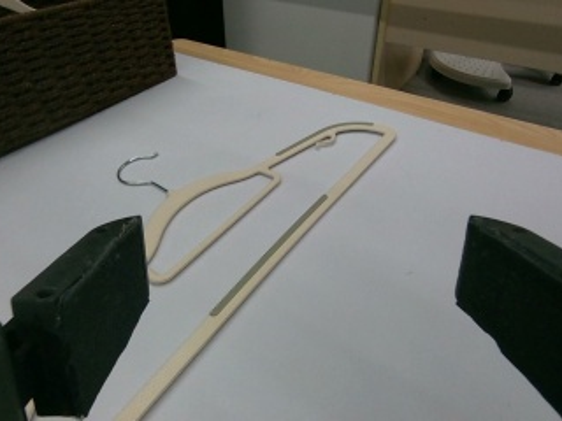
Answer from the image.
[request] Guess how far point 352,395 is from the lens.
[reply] Approximately 0.213 m.
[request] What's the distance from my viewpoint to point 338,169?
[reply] Approximately 0.371 m.
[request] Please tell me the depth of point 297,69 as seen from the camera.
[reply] Approximately 0.602 m.
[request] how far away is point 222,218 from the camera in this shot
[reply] Approximately 0.323 m.
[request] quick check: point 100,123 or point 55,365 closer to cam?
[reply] Point 55,365.
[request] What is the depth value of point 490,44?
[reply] Approximately 1.266 m.
